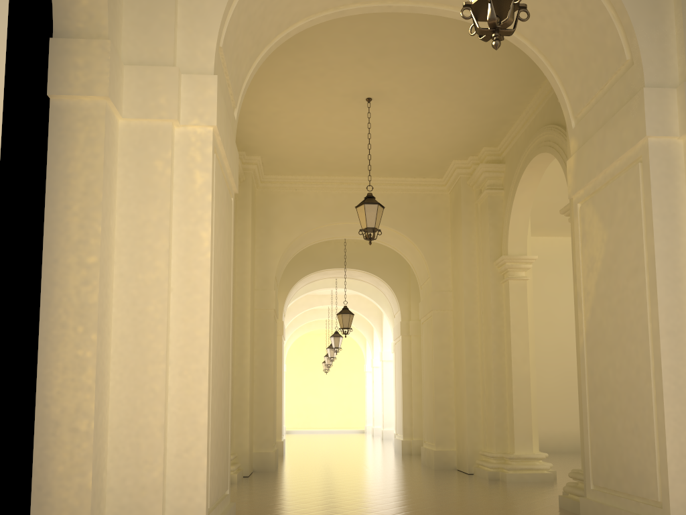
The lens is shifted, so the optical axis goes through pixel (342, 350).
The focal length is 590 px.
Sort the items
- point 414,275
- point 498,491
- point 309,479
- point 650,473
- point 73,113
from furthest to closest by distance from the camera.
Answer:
point 414,275 > point 309,479 > point 498,491 > point 650,473 > point 73,113

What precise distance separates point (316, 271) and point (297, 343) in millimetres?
22149

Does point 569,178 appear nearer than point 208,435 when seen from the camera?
No

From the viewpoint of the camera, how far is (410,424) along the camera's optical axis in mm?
17560

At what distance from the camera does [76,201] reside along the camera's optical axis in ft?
13.7

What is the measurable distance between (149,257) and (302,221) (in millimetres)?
9208

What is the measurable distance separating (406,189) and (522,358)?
16.1 ft

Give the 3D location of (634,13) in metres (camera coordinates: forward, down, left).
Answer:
(5.02, -2.88, -2.49)

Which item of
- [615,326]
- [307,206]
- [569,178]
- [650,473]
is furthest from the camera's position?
[307,206]

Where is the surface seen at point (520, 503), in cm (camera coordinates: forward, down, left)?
(829, 215, -250)

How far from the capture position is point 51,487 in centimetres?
396

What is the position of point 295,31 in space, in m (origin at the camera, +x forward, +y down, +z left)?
(6.25, -3.40, 0.50)

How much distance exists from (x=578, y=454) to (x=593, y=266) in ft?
42.0

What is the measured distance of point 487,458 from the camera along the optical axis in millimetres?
11750

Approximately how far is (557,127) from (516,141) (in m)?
2.07

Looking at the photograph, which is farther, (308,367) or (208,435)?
(308,367)

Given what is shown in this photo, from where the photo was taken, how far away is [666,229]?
4837mm

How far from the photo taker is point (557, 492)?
934cm

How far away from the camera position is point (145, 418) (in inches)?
171

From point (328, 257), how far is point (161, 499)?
14.2m

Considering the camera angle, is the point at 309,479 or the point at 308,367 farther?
the point at 308,367

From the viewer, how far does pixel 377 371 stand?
3062 cm

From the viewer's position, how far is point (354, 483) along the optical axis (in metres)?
10.6
